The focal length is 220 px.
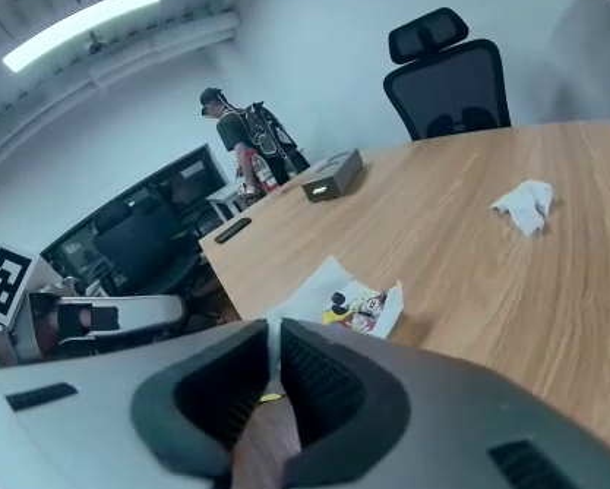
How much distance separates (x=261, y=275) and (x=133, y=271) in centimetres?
159.2

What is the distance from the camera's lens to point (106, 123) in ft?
5.760

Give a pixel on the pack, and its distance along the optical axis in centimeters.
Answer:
(360, 300), 26.1 centimeters

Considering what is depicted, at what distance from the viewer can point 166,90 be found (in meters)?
2.061

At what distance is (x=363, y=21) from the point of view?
1033 mm

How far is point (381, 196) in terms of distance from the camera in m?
0.511

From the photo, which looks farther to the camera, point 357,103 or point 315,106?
point 315,106

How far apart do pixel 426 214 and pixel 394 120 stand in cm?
137.5

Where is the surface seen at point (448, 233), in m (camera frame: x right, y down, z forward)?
(0.217, -0.012, 0.311)

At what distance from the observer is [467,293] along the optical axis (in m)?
0.225

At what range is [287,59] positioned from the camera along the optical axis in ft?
5.506

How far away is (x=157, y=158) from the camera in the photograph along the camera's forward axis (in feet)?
7.362

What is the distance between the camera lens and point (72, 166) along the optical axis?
5.372 ft

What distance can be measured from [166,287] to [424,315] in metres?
1.614

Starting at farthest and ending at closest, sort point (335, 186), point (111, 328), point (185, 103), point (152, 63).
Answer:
point (185, 103) → point (152, 63) → point (335, 186) → point (111, 328)

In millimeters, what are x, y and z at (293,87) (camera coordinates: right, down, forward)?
(-79, -1546, 1860)

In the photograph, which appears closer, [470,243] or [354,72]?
[470,243]

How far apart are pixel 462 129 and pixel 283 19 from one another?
1.861 meters
